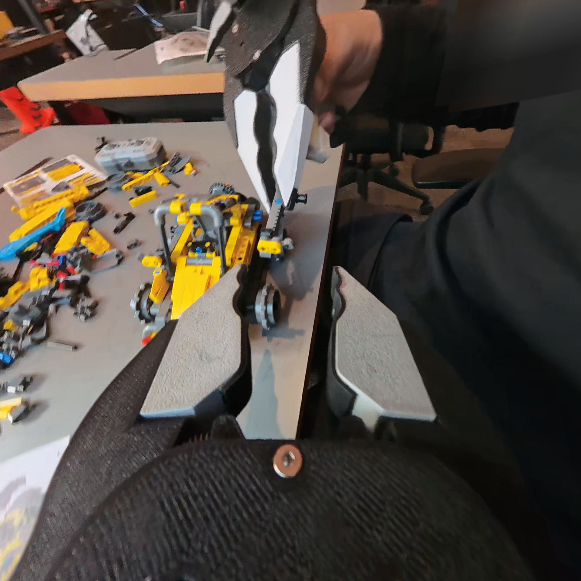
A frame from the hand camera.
quick q: the spot at pixel [413, 63] farther from cam than the spot at pixel [472, 434]?
A. Yes
B. No
A
I'd like the distance from the camera to the spot at pixel [44, 125].
A. 94.2 inches
B. 136.7 inches
C. 198.4 inches
D. 65.0 inches
A
What's the front-to-back distance from the spot at pixel [283, 403] to the spot at pixel [188, 223], relative to the camera?
A. 1.7 inches
B. 0.6 inches
C. 1.0 inches
A
Along the viewing direction, how far away is the spot at pixel [93, 278]?
A. 5.5 inches
B. 2.7 inches
C. 11.2 inches
C
What's the distance to the spot at pixel [16, 95] from the camera position?
A. 12.7 inches
B. 24.0 inches
C. 86.3 inches
D. 45.5 inches
C
The spot at pixel [93, 278] and the spot at pixel [16, 95]: distance?
A. 405.7 inches
B. 77.3 inches
C. 134.3 inches
D. 233.4 inches
C
